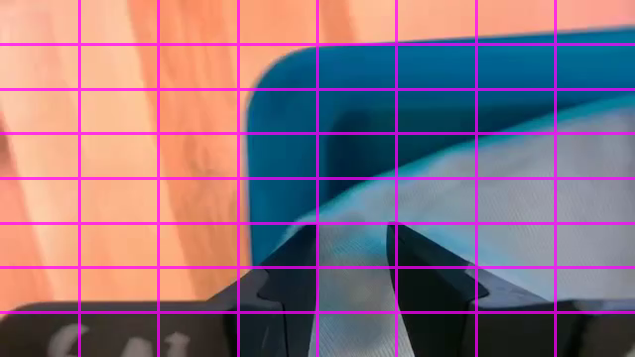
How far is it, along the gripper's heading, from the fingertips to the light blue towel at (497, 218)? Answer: Roughly 22 millimetres.
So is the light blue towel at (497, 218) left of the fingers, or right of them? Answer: Right.
